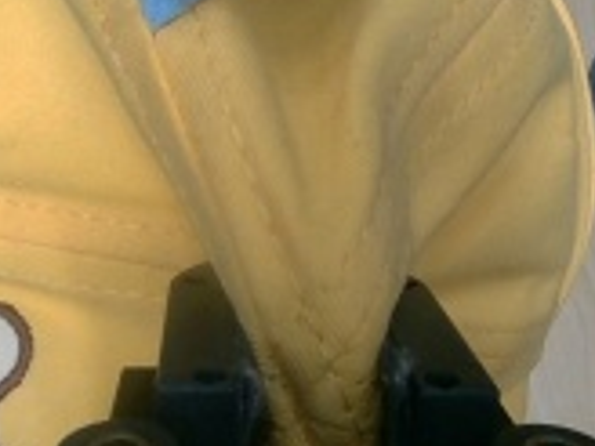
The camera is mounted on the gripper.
What's the distance to the point at (426, 241) from the camera position? No need to be exact. Answer: Around 5 inches.
Identify the one closer to the camera: the point at (350, 27) or the point at (455, 429). Answer: The point at (455, 429).
Find the distance between the point at (208, 212) and the camera. No need to be exact. Answer: Around 3 inches.
Distance of the point at (382, 382) from the lens? No need to be exact. Answer: Around 3 inches.
What distance separates the point at (34, 324) from the camera? No need to be exact. Answer: Around 4 inches.
What's the z-distance of the point at (273, 291) from the camera? No need to be exact. Answer: Around 3 inches.
